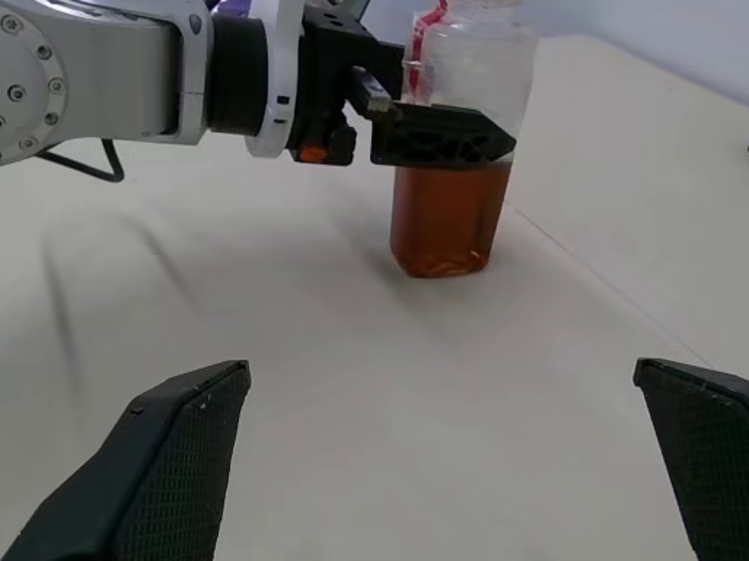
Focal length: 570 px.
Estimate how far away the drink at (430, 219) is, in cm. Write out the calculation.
Actual span ≈ 5.8 cm
Edge pixels: (392, 219), (499, 219)
Span in the image = 499 - 392 = 107 px
Depth = focal length * actual span / span in the image = 570 * 5.8 / 107 = 30.9 cm
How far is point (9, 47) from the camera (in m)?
0.186
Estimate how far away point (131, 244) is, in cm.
32.5
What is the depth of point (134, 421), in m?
0.073
